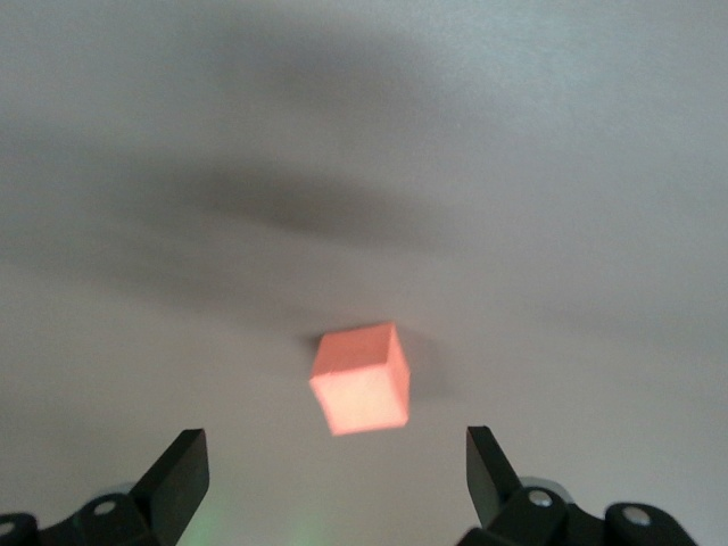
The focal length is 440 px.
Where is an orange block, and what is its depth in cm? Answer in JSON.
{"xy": [360, 375], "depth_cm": 32.9}
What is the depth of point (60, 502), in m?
0.542
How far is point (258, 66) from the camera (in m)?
0.296
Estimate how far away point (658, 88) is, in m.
0.278
